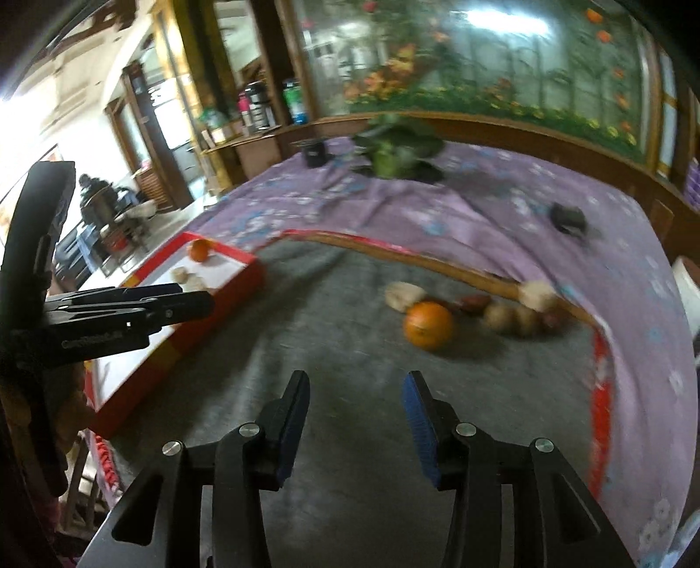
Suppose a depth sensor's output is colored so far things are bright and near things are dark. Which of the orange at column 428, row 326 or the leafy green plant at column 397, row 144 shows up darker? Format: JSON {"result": "the orange"}
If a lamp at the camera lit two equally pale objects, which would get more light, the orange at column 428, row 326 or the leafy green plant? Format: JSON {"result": "the orange"}
